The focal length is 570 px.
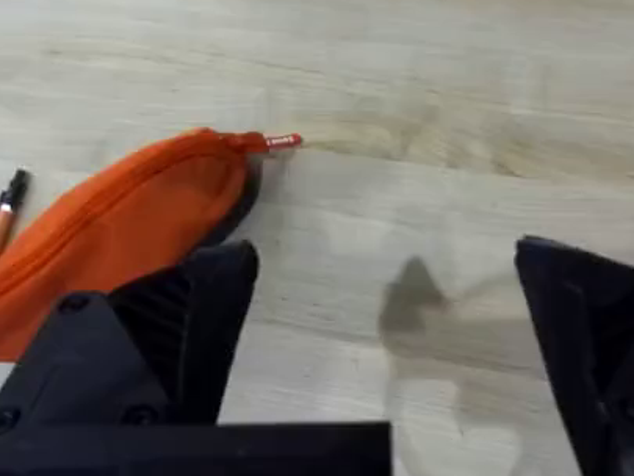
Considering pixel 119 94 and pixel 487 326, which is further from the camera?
pixel 119 94

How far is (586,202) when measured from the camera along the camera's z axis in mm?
381

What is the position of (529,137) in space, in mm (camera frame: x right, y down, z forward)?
(153, -73, 396)

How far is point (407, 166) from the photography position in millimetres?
418

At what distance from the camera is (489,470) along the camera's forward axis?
382 mm

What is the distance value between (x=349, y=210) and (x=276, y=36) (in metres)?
0.155

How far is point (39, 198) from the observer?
501 millimetres

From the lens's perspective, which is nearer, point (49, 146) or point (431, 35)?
point (431, 35)

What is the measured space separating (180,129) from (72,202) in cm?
11.9

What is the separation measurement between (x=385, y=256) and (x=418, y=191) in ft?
0.174

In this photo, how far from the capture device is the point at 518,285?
0.388m

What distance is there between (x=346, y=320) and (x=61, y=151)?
280 millimetres

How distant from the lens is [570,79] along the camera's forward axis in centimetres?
39.1

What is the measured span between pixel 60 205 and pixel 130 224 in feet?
0.147

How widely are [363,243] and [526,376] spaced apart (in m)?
0.147

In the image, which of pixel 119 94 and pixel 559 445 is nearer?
pixel 559 445

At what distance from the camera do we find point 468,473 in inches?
15.17

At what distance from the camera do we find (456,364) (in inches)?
15.54

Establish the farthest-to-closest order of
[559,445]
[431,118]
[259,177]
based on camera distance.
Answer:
[259,177] → [431,118] → [559,445]

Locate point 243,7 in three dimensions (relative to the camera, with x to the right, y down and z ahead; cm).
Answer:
(-5.9, -18.9, 47.0)

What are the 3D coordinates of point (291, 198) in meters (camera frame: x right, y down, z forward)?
(-0.018, -0.031, 0.441)

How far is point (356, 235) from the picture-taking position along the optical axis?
0.424 meters

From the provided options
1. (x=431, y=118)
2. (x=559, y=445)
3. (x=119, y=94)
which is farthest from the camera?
(x=119, y=94)
